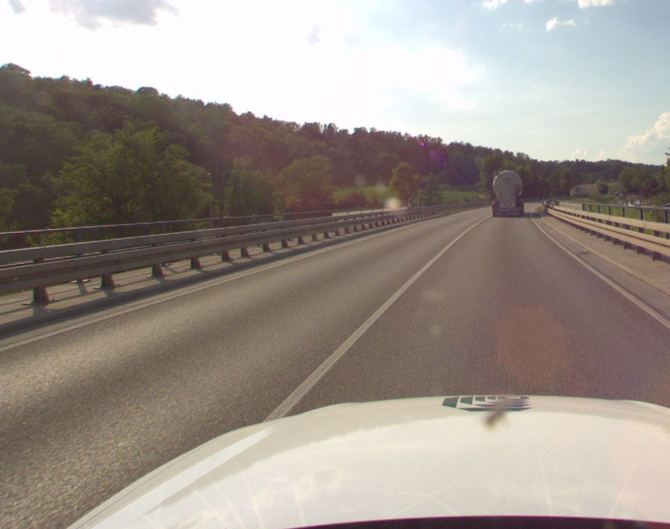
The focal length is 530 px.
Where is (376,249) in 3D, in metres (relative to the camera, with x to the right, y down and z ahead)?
(1.41, -0.45, 16.91)

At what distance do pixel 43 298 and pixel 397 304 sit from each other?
17.1ft

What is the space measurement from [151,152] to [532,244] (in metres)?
34.0

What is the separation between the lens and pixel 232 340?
659 cm

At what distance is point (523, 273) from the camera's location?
1033cm

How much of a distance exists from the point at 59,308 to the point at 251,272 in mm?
4052

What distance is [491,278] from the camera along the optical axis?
985 cm

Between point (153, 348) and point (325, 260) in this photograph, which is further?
point (325, 260)

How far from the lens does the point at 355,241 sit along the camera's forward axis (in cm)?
2067

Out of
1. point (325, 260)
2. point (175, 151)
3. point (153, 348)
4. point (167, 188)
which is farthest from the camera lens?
point (175, 151)

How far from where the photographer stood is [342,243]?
19.9 m

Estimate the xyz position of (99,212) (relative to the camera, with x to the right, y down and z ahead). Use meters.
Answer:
(-14.07, -3.54, 38.49)

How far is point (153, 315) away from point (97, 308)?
4.09ft

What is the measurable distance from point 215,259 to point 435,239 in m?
8.58

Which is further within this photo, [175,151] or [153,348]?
[175,151]

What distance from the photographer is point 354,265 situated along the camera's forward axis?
13174 mm

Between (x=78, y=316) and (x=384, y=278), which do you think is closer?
(x=78, y=316)

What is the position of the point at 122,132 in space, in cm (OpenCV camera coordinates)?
(-1443, -951, 4236)

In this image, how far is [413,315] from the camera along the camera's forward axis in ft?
23.2

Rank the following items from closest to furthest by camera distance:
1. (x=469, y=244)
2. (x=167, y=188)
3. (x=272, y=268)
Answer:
(x=272, y=268)
(x=469, y=244)
(x=167, y=188)

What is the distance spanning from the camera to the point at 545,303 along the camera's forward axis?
7.36m

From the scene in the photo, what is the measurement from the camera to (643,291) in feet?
25.4

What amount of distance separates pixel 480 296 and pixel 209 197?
38337mm
